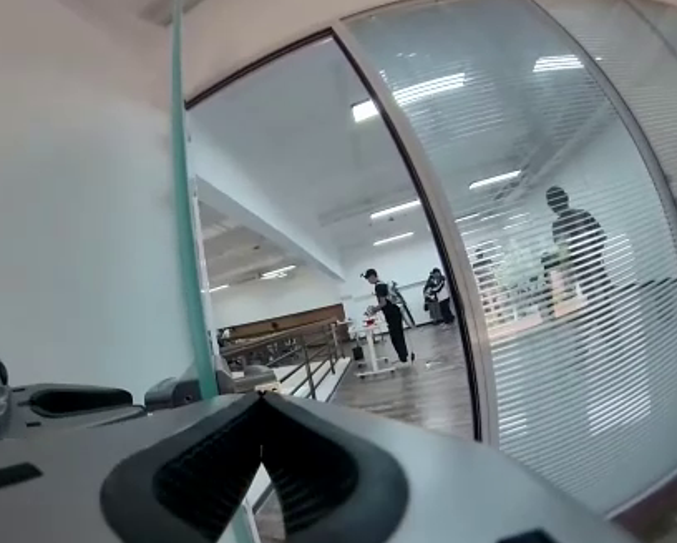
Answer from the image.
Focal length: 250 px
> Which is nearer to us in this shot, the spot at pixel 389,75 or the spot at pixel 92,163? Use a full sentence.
Between the spot at pixel 389,75 and the spot at pixel 92,163, the one that comes first in depth is the spot at pixel 92,163.
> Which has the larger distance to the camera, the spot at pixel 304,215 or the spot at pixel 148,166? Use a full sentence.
Between the spot at pixel 148,166 and the spot at pixel 304,215, the one that lies farther from the camera is the spot at pixel 304,215.
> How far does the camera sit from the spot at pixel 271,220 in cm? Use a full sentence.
Relative to the camera, the spot at pixel 271,220 sits at a depth of 258.1 cm.
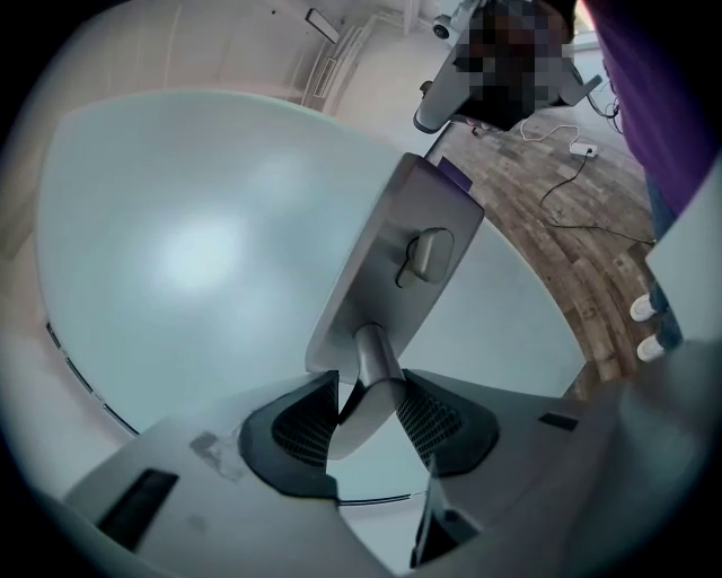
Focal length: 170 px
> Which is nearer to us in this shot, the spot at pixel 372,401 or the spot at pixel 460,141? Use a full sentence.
Between the spot at pixel 372,401 and the spot at pixel 460,141, the one that comes first in depth is the spot at pixel 372,401.
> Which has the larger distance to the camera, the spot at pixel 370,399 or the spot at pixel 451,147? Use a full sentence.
Between the spot at pixel 451,147 and the spot at pixel 370,399, the one that lies farther from the camera is the spot at pixel 451,147.
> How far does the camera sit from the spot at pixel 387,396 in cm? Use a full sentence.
Relative to the camera, the spot at pixel 387,396 sits at a depth of 8.0 cm.
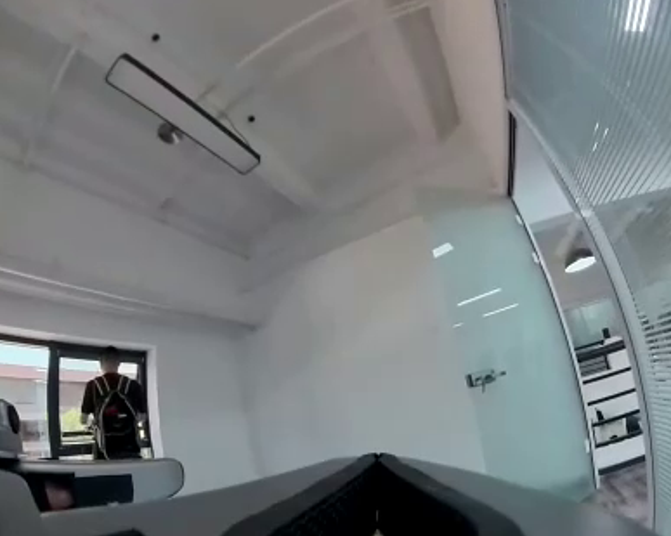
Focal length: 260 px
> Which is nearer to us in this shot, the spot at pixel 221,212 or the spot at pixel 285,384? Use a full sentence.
Between the spot at pixel 221,212 and the spot at pixel 285,384, the one that comes first in depth is the spot at pixel 285,384.
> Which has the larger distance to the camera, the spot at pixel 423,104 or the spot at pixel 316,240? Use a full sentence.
Between the spot at pixel 316,240 and the spot at pixel 423,104, the one that lies farther from the camera is the spot at pixel 316,240.
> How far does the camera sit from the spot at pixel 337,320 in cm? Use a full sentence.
Relative to the camera, the spot at pixel 337,320 sits at a depth of 241.8 cm.
